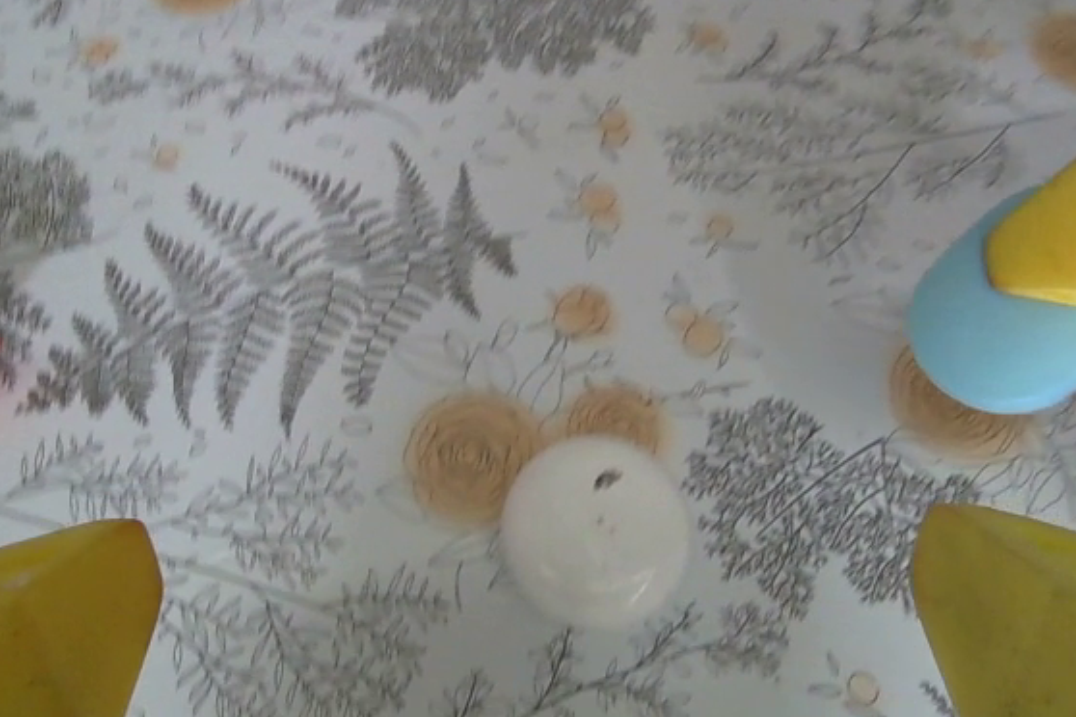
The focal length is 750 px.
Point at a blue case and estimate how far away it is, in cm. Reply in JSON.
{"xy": [995, 342], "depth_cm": 17.8}
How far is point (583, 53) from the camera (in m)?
0.299
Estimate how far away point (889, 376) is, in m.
0.231
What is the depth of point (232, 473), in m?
0.216
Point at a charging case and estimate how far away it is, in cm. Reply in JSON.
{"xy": [594, 531], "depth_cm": 18.8}
